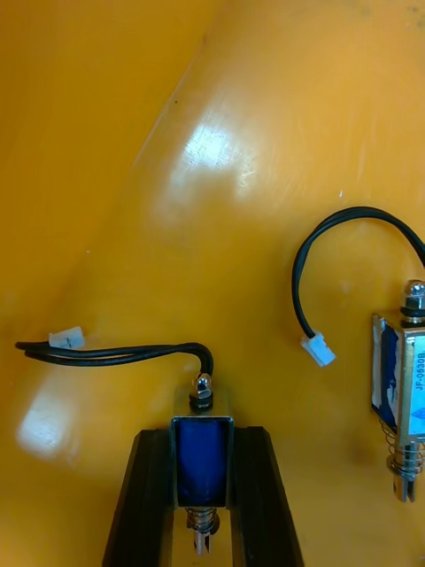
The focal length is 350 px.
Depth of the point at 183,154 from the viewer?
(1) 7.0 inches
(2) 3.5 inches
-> 2
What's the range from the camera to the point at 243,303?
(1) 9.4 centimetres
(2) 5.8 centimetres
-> 1
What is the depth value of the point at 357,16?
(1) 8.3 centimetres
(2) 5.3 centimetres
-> 1
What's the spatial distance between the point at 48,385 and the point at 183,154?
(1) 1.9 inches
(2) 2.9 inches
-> 2
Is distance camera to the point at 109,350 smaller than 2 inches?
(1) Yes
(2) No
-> 2
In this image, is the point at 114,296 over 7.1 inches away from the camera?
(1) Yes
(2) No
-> 2
